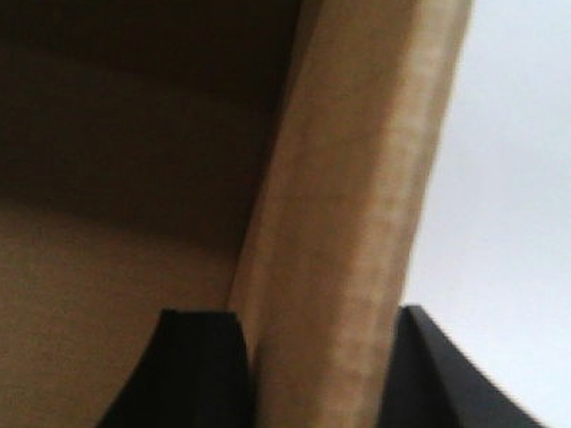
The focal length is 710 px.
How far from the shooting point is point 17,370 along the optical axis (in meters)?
0.298

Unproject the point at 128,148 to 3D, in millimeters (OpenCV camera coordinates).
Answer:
(-71, -30, 313)

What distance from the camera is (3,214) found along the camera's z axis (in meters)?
0.306

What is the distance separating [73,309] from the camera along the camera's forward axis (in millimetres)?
304

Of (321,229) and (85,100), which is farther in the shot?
(85,100)

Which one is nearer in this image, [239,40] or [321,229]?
[321,229]

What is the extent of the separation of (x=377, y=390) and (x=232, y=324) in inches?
1.60

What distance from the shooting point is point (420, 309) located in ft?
0.355

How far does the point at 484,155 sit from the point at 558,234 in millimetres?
54

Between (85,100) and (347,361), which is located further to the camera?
(85,100)

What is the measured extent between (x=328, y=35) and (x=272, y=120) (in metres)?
0.149

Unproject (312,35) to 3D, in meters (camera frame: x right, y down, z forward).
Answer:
(0.009, -0.059, 0.226)

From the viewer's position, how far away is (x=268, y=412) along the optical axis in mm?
84

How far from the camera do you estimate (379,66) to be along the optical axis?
0.076m

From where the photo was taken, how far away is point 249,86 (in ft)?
1.042

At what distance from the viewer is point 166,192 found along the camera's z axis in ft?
1.029

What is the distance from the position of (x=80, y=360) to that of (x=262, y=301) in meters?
0.204

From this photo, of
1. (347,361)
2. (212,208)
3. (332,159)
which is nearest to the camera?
(347,361)

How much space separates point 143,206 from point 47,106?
64 mm

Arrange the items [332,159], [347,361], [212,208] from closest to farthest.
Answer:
[347,361] < [332,159] < [212,208]

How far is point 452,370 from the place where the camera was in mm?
88

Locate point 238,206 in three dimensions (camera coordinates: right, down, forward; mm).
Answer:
(-21, -3, 312)

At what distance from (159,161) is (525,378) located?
204 mm
